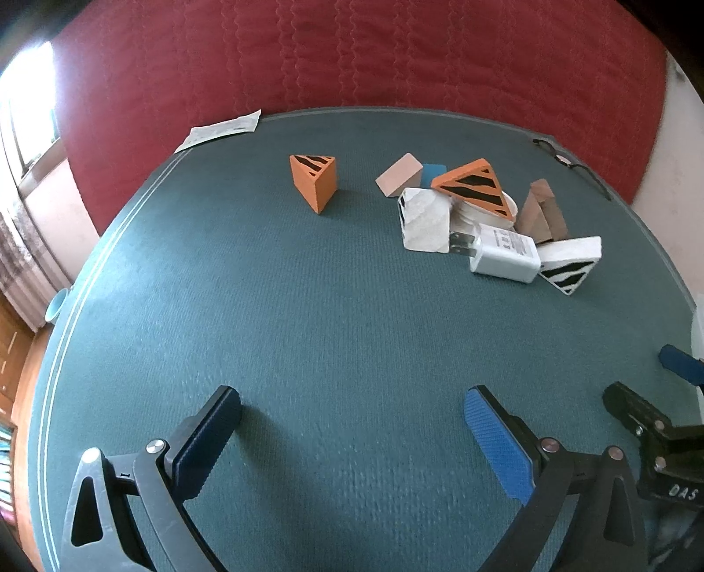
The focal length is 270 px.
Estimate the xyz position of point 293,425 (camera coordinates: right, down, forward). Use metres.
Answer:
(-0.026, 0.050, 0.108)

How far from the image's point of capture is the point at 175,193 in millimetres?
234

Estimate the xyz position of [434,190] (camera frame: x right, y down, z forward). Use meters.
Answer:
(0.054, -0.080, 0.163)

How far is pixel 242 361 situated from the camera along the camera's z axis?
0.125 m

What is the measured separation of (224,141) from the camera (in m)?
0.318

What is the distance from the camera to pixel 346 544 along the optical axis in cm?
7.8

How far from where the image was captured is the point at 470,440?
101 millimetres

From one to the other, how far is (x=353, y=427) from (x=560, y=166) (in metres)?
0.469

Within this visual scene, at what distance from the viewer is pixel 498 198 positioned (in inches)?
5.67

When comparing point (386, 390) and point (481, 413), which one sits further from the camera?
point (386, 390)

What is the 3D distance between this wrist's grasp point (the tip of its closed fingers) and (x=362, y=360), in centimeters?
1.4

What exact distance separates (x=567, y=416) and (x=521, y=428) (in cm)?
6.4

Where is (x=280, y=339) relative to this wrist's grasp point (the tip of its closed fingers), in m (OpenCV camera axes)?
(-0.036, -0.020, 0.001)

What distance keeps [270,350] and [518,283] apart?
153mm

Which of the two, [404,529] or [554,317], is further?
[554,317]

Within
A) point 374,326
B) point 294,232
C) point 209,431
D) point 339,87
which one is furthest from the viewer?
point 339,87

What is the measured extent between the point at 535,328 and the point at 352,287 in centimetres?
11.0

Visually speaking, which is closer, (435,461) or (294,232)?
(435,461)

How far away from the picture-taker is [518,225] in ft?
0.563

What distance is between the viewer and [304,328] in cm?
13.5

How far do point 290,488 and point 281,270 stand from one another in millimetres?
118

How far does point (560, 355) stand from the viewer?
0.398 ft

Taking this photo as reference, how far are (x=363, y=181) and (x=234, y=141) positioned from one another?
0.243m

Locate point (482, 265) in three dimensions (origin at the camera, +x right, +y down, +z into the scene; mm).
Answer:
(77, -26, 147)

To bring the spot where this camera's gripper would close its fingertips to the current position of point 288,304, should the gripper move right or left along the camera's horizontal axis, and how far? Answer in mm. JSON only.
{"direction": "left", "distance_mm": 35}

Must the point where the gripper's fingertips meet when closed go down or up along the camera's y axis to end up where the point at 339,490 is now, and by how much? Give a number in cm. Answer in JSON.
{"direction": "down", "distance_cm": 3.8}

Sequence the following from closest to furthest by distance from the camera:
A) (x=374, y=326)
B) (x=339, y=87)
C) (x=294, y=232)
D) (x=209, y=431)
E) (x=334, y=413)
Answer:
(x=209, y=431), (x=334, y=413), (x=374, y=326), (x=294, y=232), (x=339, y=87)
